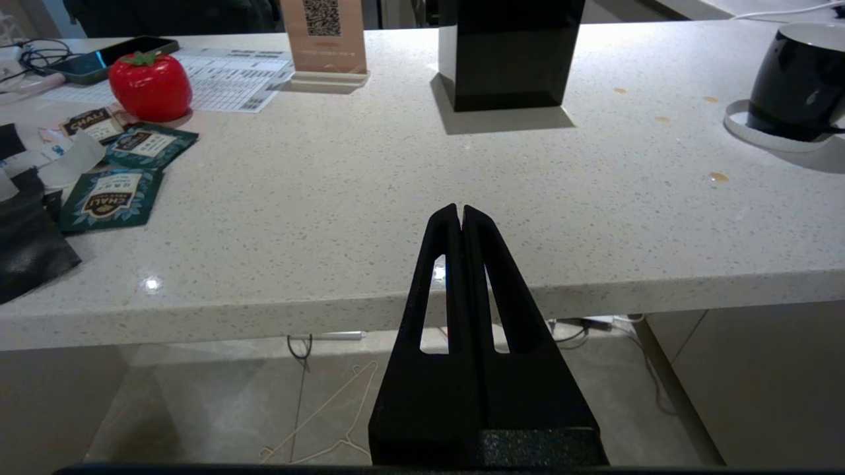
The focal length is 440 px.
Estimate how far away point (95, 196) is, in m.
0.38
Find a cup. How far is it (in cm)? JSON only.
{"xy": [796, 109], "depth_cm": 42.4}
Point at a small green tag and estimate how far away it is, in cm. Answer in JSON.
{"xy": [109, 202], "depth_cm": 37.1}
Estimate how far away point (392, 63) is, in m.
0.63
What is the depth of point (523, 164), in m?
0.43
